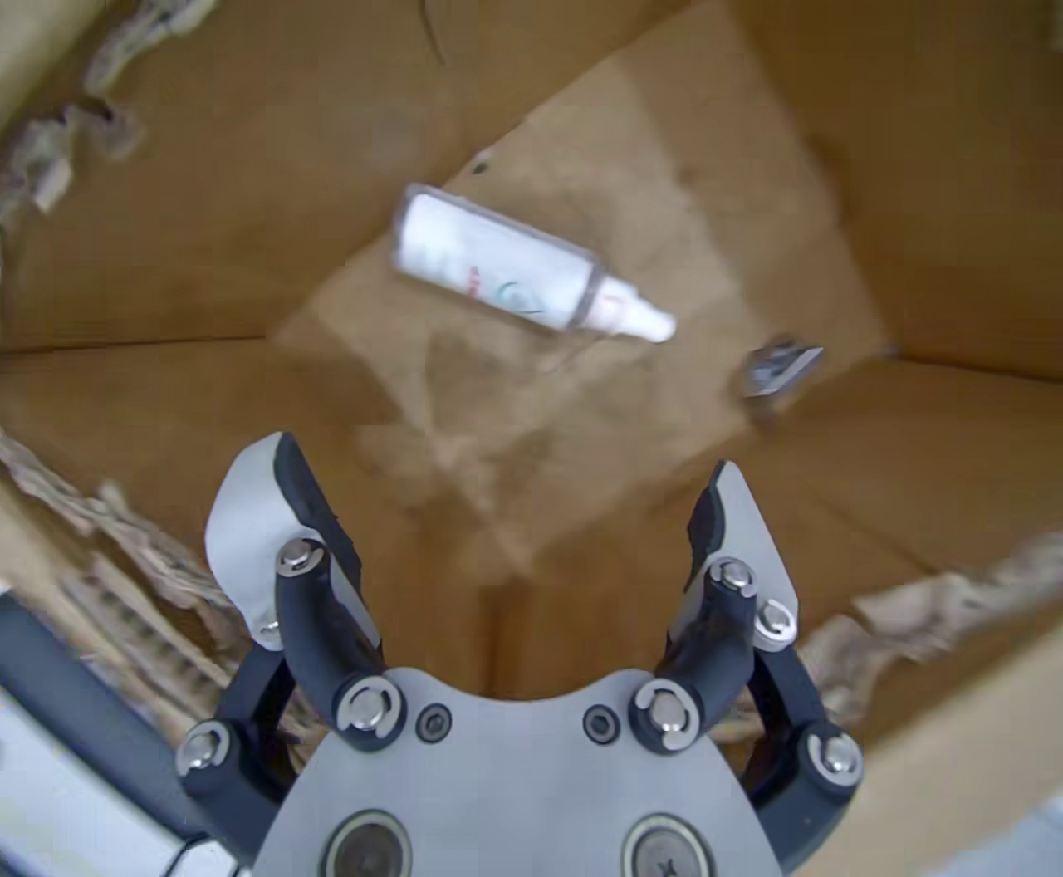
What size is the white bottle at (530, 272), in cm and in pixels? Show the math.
True span ≈ 14.3 cm
Edge pixels: (395, 221), (675, 328)
Apparent span = √((675 - 395)² + (328 - 221)²) = 300 px
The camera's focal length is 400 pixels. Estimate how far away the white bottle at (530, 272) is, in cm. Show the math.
Depth = focal length · true span / apparent span = 400 · 14.3 / 300 = 19.1 cm
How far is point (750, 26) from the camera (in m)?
0.175
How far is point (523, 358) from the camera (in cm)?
22.4
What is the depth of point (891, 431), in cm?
17.8
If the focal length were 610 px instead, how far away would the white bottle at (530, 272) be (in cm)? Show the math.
Depth = focal length · true span / apparent span = 610 · 14.3 / 300 = 29.1 cm
